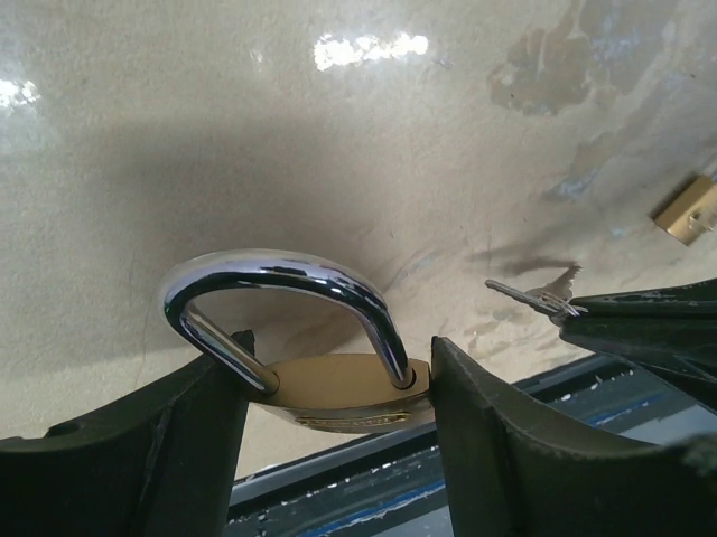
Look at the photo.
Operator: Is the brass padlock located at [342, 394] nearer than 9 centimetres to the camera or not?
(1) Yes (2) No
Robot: (2) No
